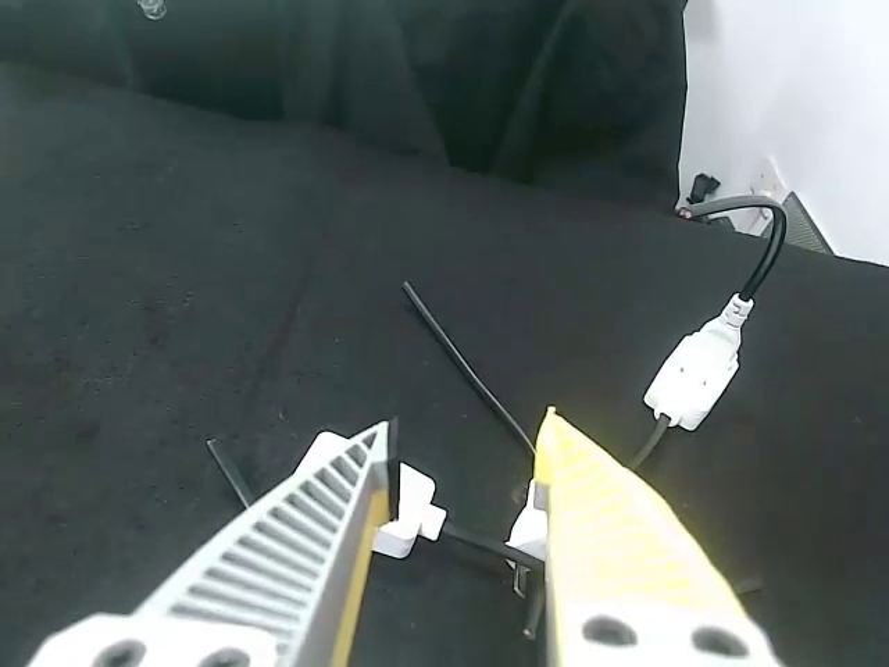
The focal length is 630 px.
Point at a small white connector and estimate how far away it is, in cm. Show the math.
Pixel: (696, 374)
Opposite edges: (667, 416), (745, 302)
Apparent span = √((745 - 667)² + (416 - 302)²) = 138 px
Real span ≈ 6.4 cm
Depth = focal length · real span / apparent span = 630 · 6.4 / 138 = 29.2 cm
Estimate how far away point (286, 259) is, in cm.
33.8
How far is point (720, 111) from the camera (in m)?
1.519
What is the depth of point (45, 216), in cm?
32.6
